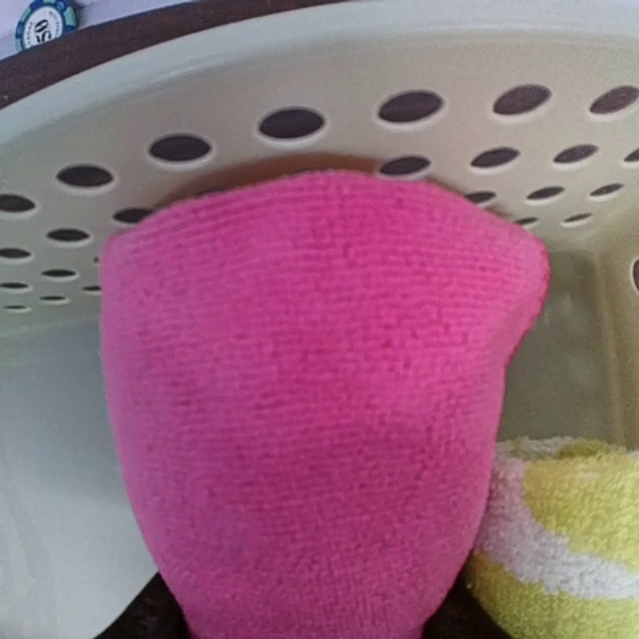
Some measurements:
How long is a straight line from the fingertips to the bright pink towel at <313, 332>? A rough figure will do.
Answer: 0.07 m.
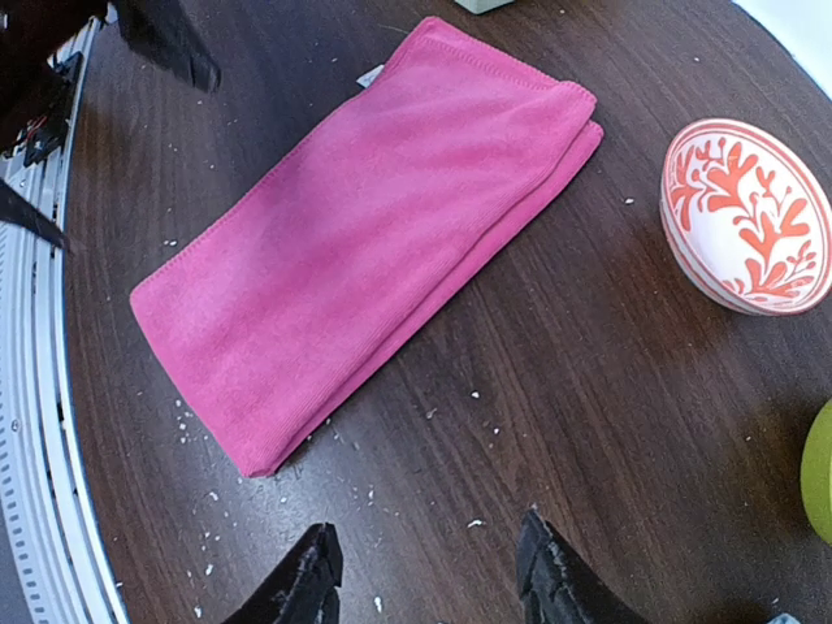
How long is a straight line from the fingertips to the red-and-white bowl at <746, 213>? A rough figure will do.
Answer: 0.26 m.
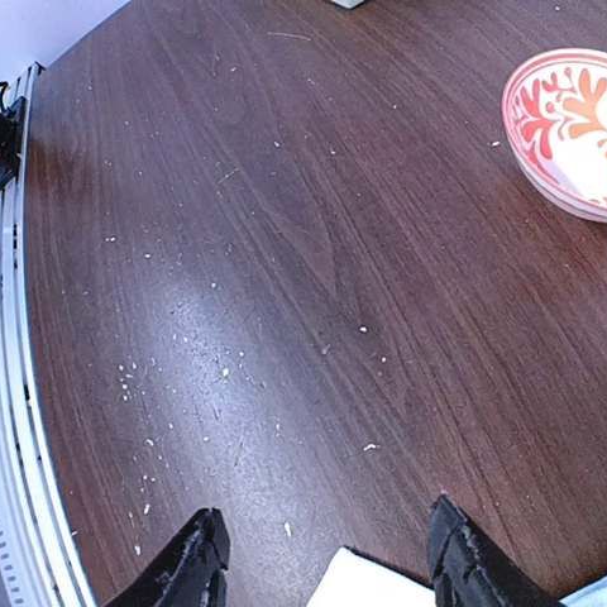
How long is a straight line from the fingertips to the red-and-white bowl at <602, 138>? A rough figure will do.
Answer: 0.27 m.
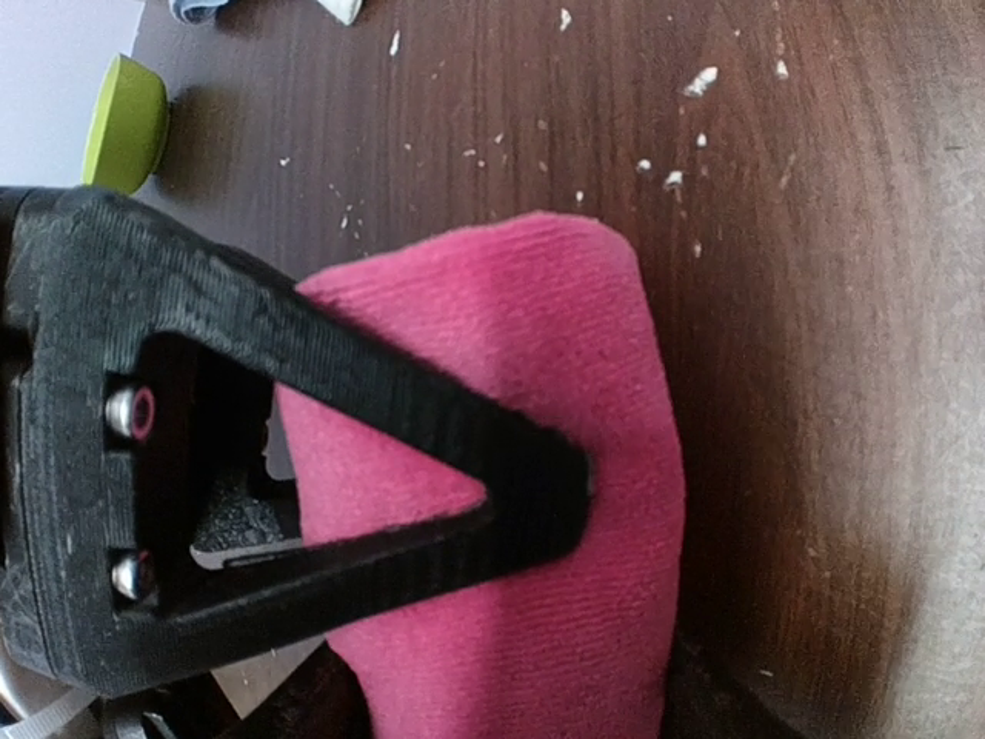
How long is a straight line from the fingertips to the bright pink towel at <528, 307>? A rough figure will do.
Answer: 0.07 m.
